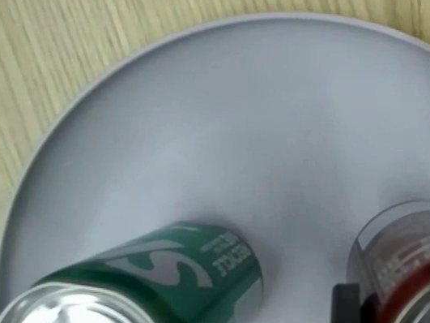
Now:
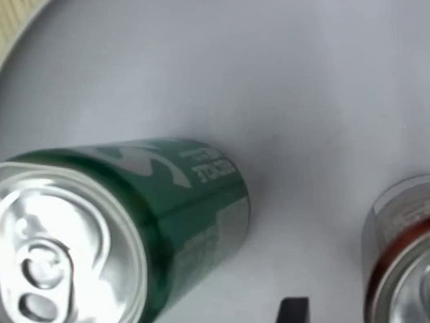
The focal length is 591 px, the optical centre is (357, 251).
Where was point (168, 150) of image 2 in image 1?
[191, 246]
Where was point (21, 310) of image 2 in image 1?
out of view
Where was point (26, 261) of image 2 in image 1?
out of view
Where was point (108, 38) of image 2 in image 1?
[135, 127]
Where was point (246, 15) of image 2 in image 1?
[264, 110]
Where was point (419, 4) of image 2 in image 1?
[424, 105]
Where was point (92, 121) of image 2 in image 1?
[118, 201]
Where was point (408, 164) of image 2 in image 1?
hidden
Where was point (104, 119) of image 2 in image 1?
[129, 200]
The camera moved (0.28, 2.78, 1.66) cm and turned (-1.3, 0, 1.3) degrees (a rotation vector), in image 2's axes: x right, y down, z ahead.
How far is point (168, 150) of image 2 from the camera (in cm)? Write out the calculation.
Same point in image 1: (191, 246)
Lens distortion: small
Without the rotation = (191, 246) rotated by (1.3, 0, -1.3) degrees = (191, 236)
Disparity in y = 236 - 150 = 86 px
Pixels from centre = 236 - 251 = -15 px
Depth = (focal length * move down - pixels from centre * move ahead) / disparity = (591 * 2.78 - (-15) * 1.66) / 86 = (1642.98 - (-24.9)) / 86 = 1667.88 / 86 = 19.4 cm
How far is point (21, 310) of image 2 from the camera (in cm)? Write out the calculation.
Same point in image 1: out of view, so can't triangulate
Depth ~ 15.2 cm
